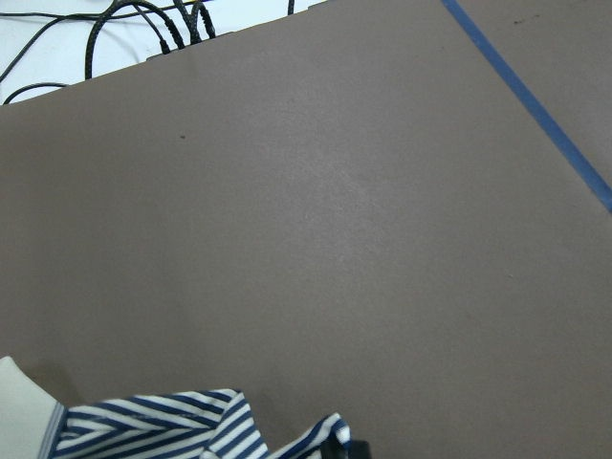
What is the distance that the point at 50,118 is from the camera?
0.298 metres

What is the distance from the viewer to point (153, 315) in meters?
0.232

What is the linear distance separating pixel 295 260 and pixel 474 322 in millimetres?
98

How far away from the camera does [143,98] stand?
30.3cm

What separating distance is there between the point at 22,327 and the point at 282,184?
160mm

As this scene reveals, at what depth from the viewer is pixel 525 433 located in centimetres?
20.0

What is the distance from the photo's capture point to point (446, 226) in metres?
0.249

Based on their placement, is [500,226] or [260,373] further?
[500,226]

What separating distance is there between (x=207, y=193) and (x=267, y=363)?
0.107 meters

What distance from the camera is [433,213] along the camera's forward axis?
0.829 feet

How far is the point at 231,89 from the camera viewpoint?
30.3 centimetres

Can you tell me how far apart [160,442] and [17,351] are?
93mm

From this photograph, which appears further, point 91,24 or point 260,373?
point 91,24

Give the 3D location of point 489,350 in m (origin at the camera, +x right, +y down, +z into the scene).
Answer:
(0.089, 0.060, 0.217)

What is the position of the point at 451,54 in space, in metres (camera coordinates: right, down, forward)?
(0.101, -0.121, 0.308)

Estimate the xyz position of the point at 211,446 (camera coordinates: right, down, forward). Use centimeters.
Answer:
(-4.2, 9.6, 19.5)

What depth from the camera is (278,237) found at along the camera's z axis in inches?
9.85

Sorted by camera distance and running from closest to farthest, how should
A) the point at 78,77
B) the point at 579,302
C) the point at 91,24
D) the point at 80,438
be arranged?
the point at 80,438
the point at 579,302
the point at 78,77
the point at 91,24

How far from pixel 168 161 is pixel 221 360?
0.130 meters

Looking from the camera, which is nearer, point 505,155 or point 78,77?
point 505,155

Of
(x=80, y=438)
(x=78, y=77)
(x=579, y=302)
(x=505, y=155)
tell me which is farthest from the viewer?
(x=78, y=77)

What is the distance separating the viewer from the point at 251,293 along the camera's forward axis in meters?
0.236

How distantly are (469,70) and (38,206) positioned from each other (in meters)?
0.290
